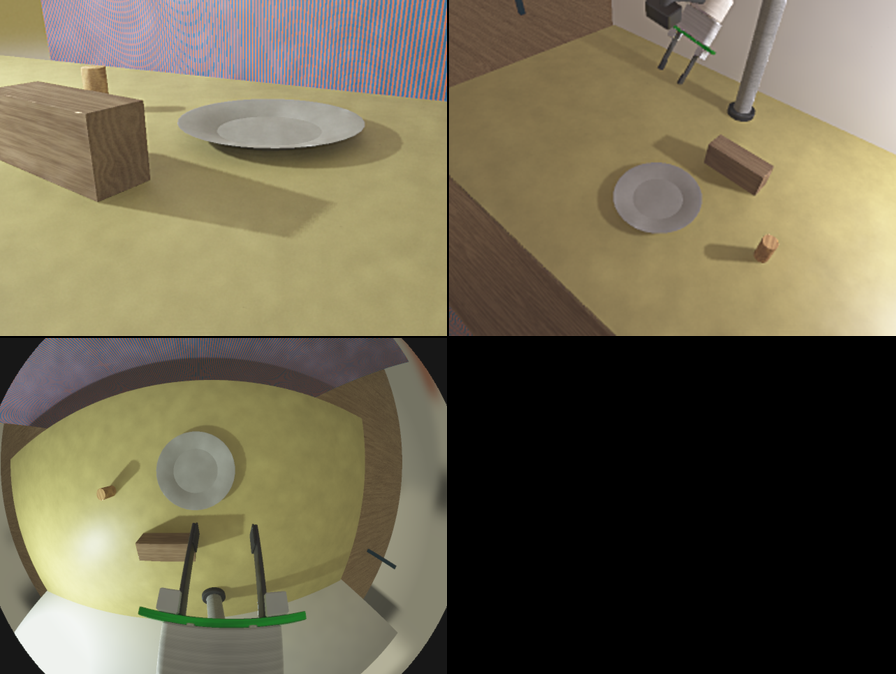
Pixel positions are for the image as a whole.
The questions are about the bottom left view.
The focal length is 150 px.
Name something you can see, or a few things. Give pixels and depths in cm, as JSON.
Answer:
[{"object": "plate", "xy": [195, 470], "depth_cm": 39.8}, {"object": "cylinder", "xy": [105, 493], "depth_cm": 32.1}, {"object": "block", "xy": [162, 547], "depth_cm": 36.6}]

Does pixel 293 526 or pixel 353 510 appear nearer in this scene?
pixel 293 526

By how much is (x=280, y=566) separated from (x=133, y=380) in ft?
3.591

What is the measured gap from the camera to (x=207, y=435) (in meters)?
0.368

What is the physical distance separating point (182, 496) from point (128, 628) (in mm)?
662

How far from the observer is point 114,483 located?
372mm

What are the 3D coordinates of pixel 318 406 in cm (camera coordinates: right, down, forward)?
(34.9, -36.4, 39.6)

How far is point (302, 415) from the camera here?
400 millimetres

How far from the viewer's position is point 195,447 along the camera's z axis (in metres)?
0.381

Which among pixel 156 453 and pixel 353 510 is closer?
pixel 156 453

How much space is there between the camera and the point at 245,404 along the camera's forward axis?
37.2 centimetres

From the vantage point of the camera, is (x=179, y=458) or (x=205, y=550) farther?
(x=205, y=550)

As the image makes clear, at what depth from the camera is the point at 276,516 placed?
1.544ft

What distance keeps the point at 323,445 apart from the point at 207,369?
622 mm

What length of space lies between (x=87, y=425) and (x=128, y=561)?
0.490 meters

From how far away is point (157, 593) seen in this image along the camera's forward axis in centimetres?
48.5

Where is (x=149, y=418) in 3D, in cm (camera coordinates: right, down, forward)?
(-20.7, -24.4, 34.5)

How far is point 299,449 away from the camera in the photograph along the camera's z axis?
1.402 feet
